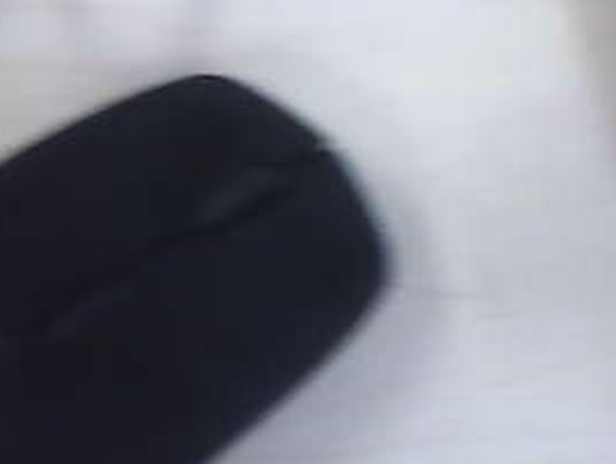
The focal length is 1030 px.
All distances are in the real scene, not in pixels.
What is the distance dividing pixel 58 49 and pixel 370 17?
64 mm

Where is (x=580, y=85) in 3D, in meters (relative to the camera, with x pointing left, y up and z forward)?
(-0.059, 0.031, 0.218)

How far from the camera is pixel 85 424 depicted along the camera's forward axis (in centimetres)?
16.2

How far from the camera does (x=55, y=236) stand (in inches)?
6.67

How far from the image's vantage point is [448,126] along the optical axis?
213 millimetres

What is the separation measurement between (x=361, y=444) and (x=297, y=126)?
5.9 centimetres

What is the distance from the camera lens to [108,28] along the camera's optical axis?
214 mm

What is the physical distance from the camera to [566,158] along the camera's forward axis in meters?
0.21

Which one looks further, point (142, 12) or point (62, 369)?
point (142, 12)

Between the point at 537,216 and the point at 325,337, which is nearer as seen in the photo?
the point at 325,337

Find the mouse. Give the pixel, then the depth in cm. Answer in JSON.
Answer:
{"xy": [99, 323], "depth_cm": 16.5}

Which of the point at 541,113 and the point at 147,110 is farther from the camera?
the point at 541,113

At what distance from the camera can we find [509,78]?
0.22 metres

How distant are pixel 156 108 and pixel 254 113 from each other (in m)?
0.02

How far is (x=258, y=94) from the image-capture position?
19.6 centimetres

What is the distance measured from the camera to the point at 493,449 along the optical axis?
0.19 m

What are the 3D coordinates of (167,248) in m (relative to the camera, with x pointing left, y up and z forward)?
(0.022, -0.002, 0.171)

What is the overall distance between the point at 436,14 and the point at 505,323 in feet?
0.23
